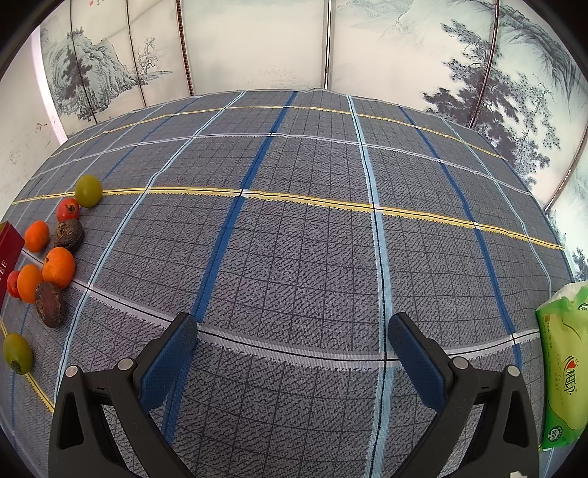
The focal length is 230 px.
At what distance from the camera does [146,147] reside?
0.242 metres

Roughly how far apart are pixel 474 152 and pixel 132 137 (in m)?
0.577

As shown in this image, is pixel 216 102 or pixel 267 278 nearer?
pixel 267 278

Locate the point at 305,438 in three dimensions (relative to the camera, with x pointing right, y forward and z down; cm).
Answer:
(0.6, 7.7, 8.7)

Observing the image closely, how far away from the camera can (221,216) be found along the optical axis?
0.158 metres

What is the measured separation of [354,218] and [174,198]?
0.490 feet

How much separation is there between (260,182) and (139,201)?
118 millimetres

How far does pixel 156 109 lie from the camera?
36.8 centimetres

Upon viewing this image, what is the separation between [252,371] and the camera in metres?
0.098

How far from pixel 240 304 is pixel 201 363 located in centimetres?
3.9

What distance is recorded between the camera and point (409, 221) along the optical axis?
0.156m

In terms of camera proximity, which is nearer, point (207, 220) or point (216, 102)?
point (207, 220)

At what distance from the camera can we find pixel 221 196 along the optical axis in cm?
17.1

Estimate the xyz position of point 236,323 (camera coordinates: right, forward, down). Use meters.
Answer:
(-0.030, 0.112, 0.039)

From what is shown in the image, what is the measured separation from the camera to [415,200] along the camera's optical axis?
0.171m

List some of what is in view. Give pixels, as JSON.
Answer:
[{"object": "green wipes pack", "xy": [564, 363]}]

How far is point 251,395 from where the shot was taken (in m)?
0.090

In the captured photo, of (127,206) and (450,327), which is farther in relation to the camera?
(127,206)
